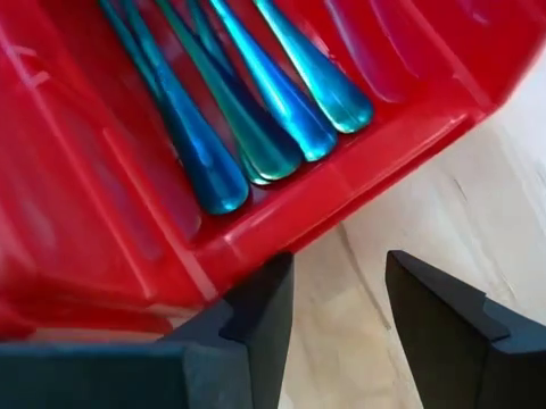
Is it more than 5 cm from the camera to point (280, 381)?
Yes
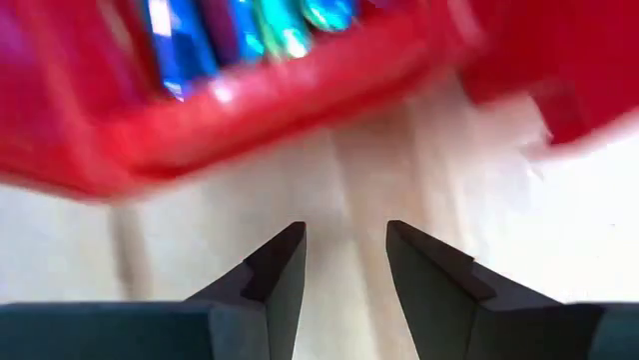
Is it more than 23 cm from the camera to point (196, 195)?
No
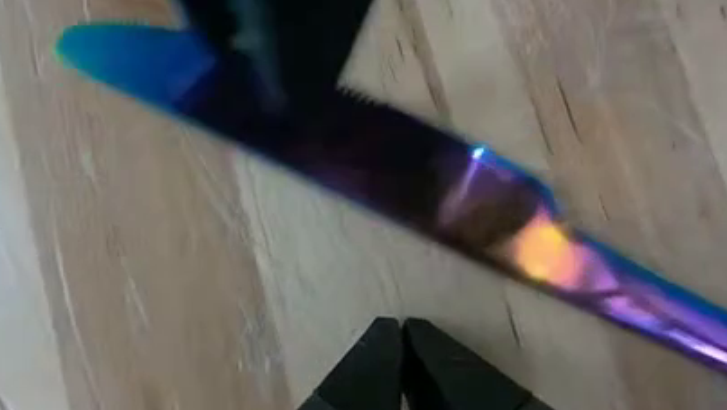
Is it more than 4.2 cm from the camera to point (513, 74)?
Yes
